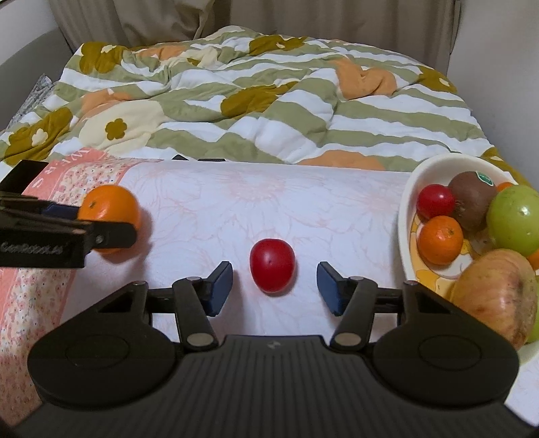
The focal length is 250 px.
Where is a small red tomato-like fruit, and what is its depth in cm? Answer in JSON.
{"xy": [272, 264], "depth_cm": 15.2}
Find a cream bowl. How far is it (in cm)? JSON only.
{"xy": [404, 215], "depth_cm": 15.3}
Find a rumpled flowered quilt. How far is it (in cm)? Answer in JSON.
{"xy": [269, 111], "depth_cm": 49.5}
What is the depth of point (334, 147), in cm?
49.8
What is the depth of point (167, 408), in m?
0.033
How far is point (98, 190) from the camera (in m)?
0.164
